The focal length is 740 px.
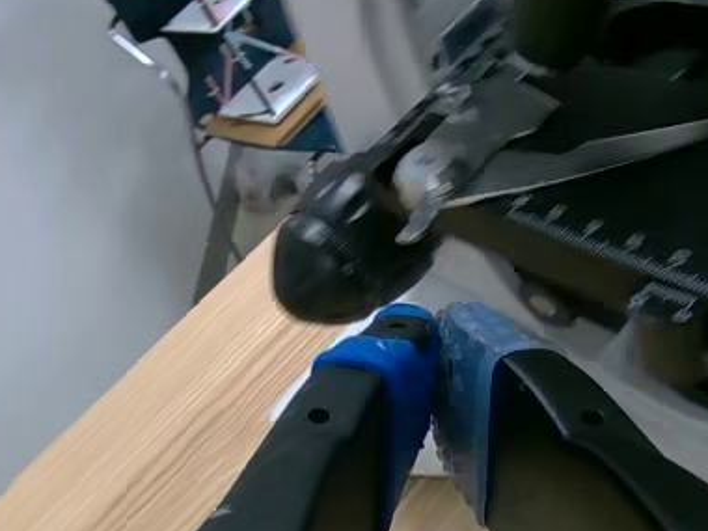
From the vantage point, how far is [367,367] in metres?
0.105

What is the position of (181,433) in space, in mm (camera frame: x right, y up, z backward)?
(-101, -98, -424)

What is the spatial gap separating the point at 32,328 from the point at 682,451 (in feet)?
3.927

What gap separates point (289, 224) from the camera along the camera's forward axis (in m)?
0.265

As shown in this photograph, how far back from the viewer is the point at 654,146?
6.44 inches

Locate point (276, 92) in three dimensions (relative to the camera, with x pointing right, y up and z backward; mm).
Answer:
(-125, 278, -1226)

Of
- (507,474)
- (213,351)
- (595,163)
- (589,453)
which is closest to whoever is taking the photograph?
(589,453)

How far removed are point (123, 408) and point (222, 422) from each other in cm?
8.0

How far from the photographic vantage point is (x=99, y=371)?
134.7cm

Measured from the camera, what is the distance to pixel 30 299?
1240mm

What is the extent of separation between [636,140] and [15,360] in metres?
1.233

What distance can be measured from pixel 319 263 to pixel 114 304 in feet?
3.956

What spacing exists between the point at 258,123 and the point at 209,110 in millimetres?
128

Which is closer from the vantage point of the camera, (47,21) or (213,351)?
(213,351)

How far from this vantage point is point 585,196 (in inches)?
6.44

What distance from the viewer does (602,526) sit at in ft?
0.260

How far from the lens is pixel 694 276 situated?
138mm

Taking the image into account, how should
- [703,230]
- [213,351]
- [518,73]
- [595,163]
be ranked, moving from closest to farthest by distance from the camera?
1. [703,230]
2. [595,163]
3. [518,73]
4. [213,351]

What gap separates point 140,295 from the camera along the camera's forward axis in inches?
56.30

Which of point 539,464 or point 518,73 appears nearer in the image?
point 539,464

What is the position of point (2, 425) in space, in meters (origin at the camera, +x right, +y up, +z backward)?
(-0.578, -0.264, -1.192)

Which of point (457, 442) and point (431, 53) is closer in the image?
point (457, 442)

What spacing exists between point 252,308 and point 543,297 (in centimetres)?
26.6
